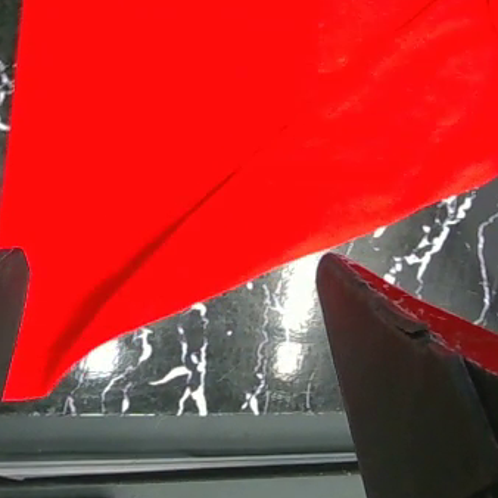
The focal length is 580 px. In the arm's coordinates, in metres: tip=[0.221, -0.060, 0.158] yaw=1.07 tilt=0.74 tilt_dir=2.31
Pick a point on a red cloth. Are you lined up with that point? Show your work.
Red cloth: pixel (296, 37)
Where the gripper would land if lowered straight down: (89, 178)
Error right in the image ≈ 0.110 m
Error up in the image ≈ 0.073 m
Image right, in the arm's axes = (cos(yaw), sin(yaw)) = (cos(1.07), sin(1.07)) = (0.480, 0.877)
Image up, in the arm's axes = (-sin(yaw), cos(yaw)) = (-0.877, 0.480)
Move = error right × image right + error up × image up = 0.110 × (0.480, 0.877) + 0.073 × (-0.877, 0.480) = (-0.011, 0.132) m
Target = tip + move = (0.221, -0.060) + (-0.011, 0.132) = (0.210, 0.072) m
Length of the move = √((-0.011)² + 0.132²) = 0.132 m
Lined up (within 0.02 m)? 0.132 ≥ 0.02, so no
